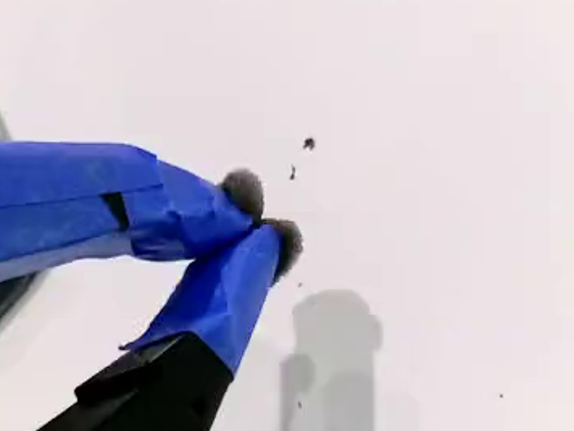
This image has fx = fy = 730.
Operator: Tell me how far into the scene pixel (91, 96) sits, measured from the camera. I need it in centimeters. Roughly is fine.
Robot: About 23 cm from the camera.
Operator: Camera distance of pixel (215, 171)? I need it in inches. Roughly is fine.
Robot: It's about 8 in away.
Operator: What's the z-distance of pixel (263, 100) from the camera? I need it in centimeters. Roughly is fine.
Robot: 19 cm.
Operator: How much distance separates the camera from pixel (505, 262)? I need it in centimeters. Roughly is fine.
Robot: The depth is 14 cm.
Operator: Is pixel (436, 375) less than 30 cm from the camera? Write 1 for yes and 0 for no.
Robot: 1
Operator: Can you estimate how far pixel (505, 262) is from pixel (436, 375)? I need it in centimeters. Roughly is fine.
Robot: It comes to 3 cm.
